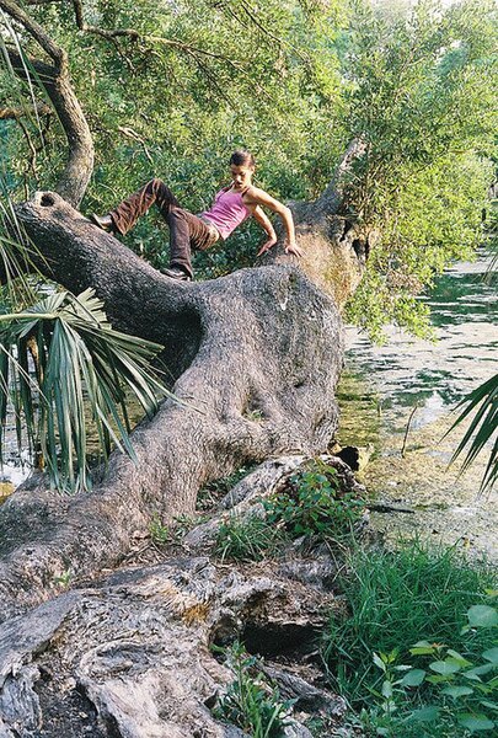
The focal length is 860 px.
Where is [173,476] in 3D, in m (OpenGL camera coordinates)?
(-0.41, -0.59, -4.75)

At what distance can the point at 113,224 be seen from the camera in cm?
681

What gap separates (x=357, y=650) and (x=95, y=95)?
819 centimetres

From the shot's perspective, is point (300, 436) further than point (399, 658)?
Yes

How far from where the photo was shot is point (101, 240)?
6469mm

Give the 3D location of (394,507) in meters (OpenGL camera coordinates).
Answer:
(1.16, -1.10, -6.87)

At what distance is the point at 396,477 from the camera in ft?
25.2

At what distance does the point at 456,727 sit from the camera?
112 inches

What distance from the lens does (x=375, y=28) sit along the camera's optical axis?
909cm

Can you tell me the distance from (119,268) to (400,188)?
12.0 ft

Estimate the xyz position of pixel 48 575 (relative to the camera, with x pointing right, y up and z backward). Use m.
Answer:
(-0.85, -0.87, -3.64)

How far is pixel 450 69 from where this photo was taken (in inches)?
352

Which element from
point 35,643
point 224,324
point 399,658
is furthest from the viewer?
point 224,324

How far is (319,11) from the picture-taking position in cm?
1011

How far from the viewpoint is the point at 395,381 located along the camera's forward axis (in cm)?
1127

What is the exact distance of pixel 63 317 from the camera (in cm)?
352

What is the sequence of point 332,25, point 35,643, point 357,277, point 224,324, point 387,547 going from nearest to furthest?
point 35,643 → point 387,547 → point 224,324 → point 357,277 → point 332,25

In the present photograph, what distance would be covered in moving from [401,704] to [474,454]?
0.97 meters

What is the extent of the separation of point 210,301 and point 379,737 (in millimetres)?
3818

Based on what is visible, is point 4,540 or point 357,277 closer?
point 4,540

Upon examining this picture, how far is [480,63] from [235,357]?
5455mm

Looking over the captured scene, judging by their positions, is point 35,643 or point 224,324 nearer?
point 35,643

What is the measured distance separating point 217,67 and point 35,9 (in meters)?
2.27
